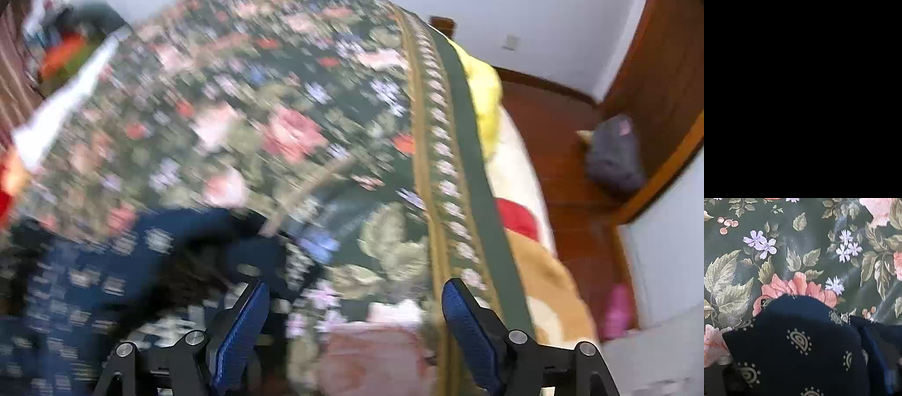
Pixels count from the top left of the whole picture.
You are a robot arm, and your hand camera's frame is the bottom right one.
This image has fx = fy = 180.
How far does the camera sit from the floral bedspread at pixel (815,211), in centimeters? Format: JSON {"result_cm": 15.0}
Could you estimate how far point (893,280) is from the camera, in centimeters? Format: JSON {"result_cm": 14.0}
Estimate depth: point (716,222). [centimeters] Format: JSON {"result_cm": 12.4}
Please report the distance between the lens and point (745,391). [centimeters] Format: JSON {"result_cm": 7.2}
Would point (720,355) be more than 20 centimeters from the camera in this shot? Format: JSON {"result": false}
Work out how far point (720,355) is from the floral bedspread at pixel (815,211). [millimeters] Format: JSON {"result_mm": 142}
